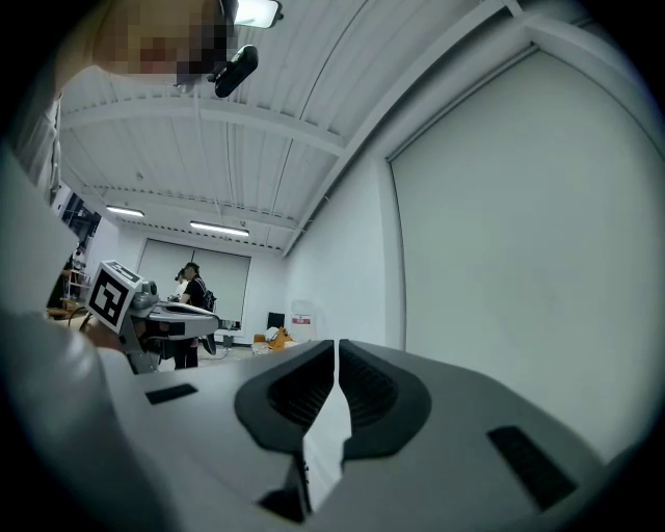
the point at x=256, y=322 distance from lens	395.2 cm
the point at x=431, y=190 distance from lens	85.0 cm
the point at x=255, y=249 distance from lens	442.1 cm
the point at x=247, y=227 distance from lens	335.9 cm
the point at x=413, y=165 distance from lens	101.3 cm
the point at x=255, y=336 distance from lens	314.6 cm
